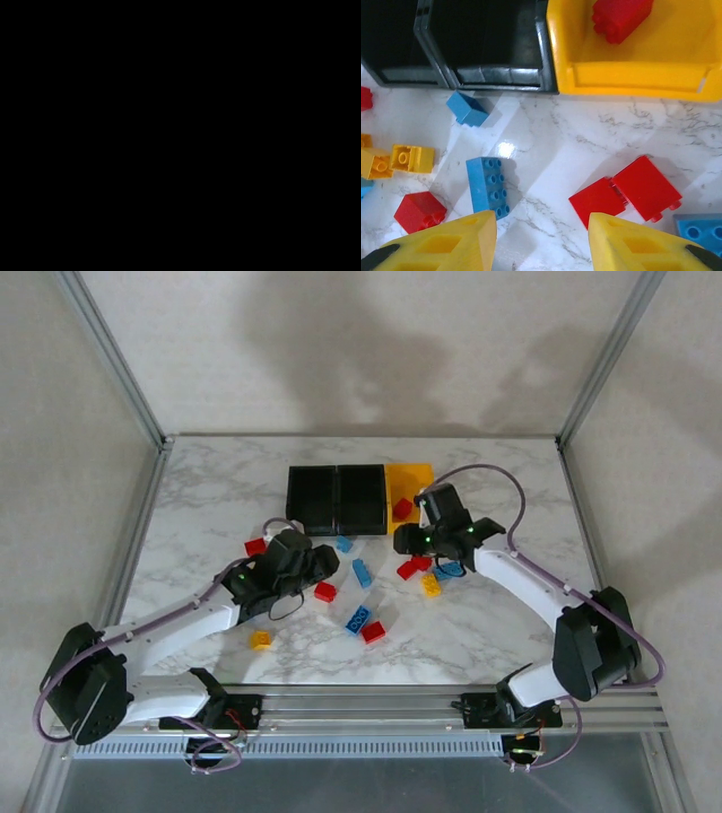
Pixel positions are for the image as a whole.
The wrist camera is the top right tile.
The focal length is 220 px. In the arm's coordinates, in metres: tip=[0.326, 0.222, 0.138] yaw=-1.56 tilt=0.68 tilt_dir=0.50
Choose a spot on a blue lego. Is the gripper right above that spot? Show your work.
Blue lego: at (489, 185)
Where the gripper would land: (587, 197)
Error right in the picture: about -0.092 m
Error up in the picture: about 0.008 m
Picture right, in the arm's axes = (cos(yaw), sin(yaw)) = (cos(-1.56), sin(-1.56)) = (0.011, -1.000)
Picture up, in the arm's axes = (-sin(yaw), cos(yaw)) = (1.000, 0.011)
Move = error right * picture right + error up * picture up = -0.092 * (0.011, -1.000) + 0.008 * (1.000, 0.011) = (0.007, 0.092) m
Goal = tip + move = (0.326, 0.222) + (0.007, 0.092) = (0.333, 0.314) m
Length of the move = sqrt(0.007^2 + 0.092^2) = 0.092 m
Lined up (within 0.02 m)? 0.092 >= 0.02, so no
